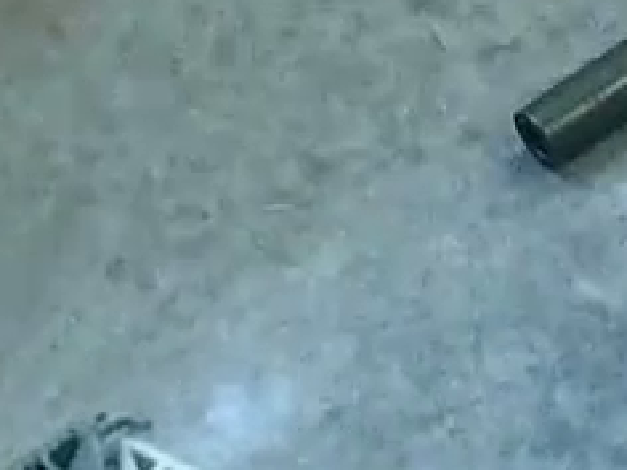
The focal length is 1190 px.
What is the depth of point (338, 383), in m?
0.30
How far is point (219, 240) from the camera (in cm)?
33.7
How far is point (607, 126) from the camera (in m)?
0.30
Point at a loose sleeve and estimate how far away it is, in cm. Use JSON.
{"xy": [591, 102], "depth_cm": 29.8}
